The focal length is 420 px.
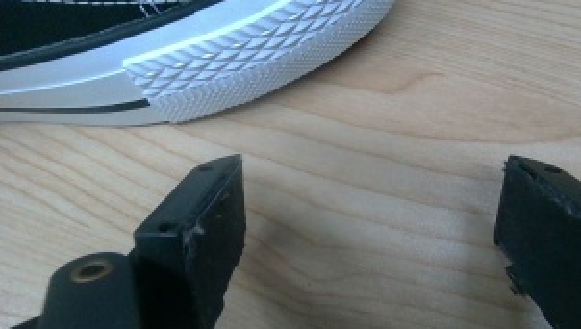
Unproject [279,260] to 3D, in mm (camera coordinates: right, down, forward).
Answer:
(-2, 25, 109)

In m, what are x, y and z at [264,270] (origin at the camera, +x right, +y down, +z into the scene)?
(-0.006, 0.027, 0.108)

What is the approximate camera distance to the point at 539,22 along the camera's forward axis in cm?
13.8

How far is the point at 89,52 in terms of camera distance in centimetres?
11.2

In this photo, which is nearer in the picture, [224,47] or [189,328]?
[189,328]

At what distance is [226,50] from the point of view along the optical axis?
0.11 meters

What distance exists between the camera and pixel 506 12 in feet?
0.47

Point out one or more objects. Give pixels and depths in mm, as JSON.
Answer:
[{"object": "sneaker", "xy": [164, 24], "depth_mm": 107}]

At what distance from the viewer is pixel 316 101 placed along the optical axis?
0.441ft

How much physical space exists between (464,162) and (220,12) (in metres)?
0.08

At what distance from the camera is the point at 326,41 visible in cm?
11.8

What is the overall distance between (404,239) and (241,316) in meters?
0.04

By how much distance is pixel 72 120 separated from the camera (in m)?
0.14

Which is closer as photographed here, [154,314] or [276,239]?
[154,314]

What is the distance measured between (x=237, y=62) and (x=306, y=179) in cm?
3.7

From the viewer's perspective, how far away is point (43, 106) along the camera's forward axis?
0.426 feet

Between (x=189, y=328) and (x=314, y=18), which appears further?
(x=314, y=18)

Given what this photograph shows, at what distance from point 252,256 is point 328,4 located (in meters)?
0.07
